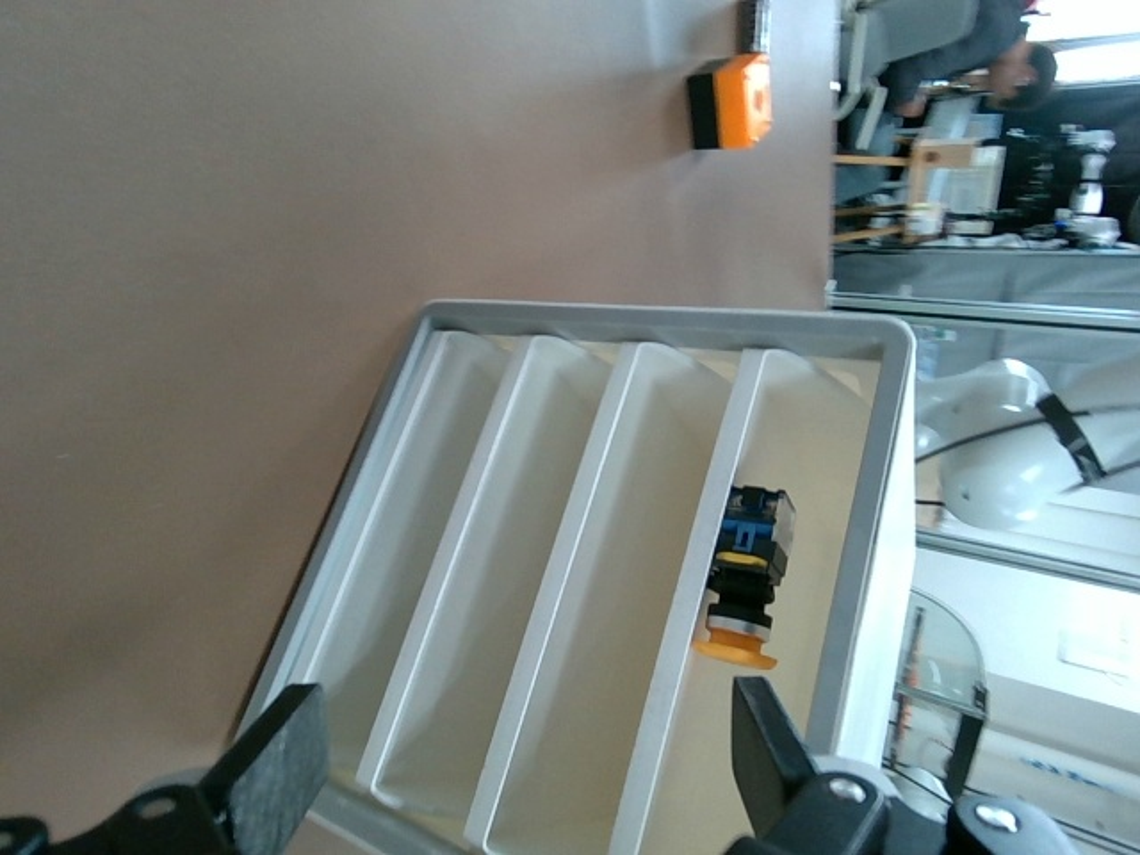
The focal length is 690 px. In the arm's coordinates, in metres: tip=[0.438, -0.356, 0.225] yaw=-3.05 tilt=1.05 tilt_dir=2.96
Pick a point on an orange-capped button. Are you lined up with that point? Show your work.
Orange-capped button: at (745, 579)
Where the gripper would land if it went straight down: (55, 501)
Offset right in the picture ≈ 0.163 m
Offset up in the picture ≈ -0.051 m
Picture right, in the arm's axes = (cos(yaw), sin(yaw)) = (cos(-3.05), sin(-3.05)) = (-0.996, -0.091)
Picture up, in the arm's axes = (-sin(yaw), cos(yaw)) = (0.091, -0.996)
Move = offset right · picture right + offset up · picture up = 0.163 · (-0.996, -0.091) + (-0.051) · (0.091, -0.996) = (-0.167, 0.036) m
Target = tip + move = (0.438, -0.356) + (-0.167, 0.036) = (0.271, -0.320) m
Distance to move = √((-0.167)² + 0.036²) = 0.171 m
Lined up (within 0.02 m)? 0.171 ≥ 0.02, so no
